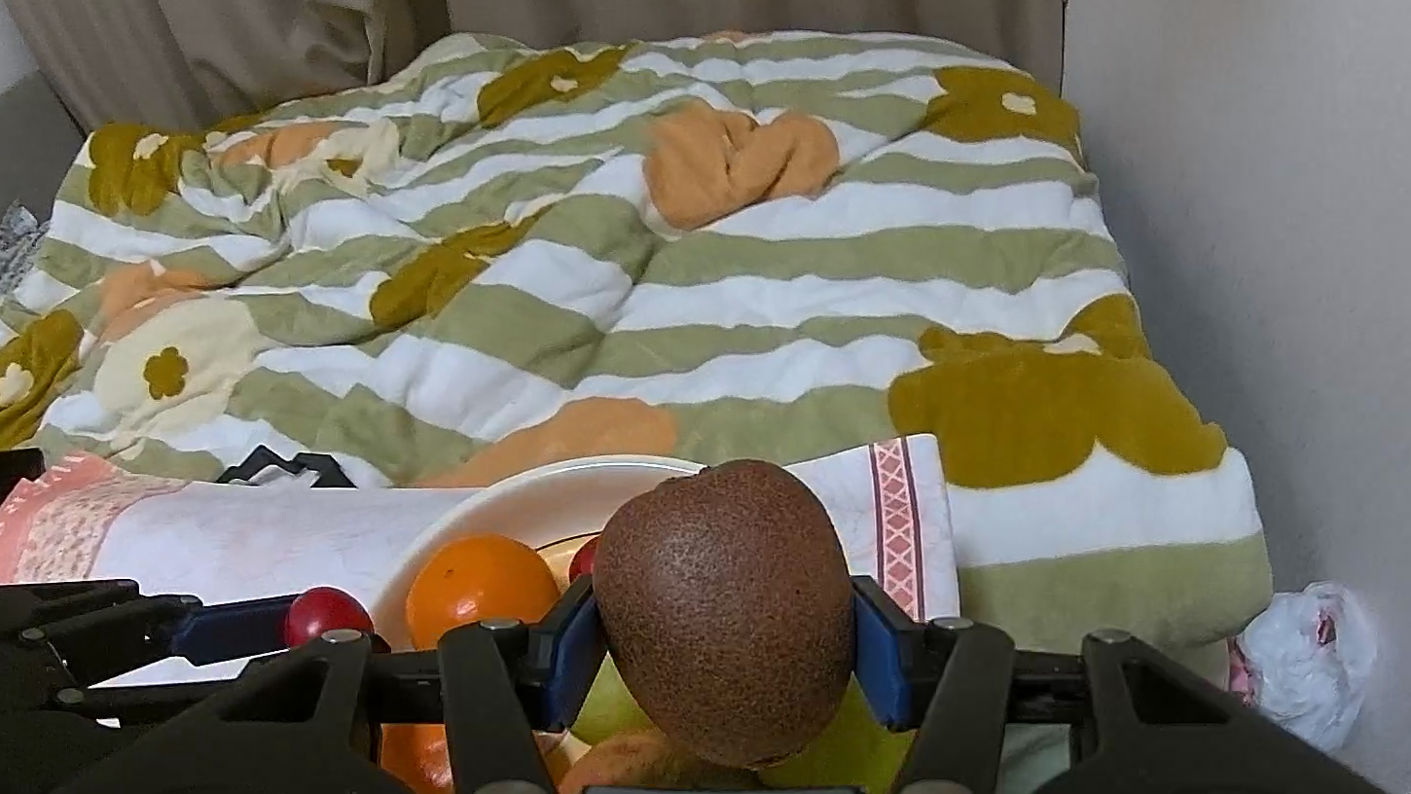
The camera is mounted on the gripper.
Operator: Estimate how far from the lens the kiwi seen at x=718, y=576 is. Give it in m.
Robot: 0.119
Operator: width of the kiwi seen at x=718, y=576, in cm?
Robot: 4.5
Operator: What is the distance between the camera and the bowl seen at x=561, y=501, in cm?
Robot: 28.8
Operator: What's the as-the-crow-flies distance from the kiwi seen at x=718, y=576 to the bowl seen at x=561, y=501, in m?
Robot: 0.180
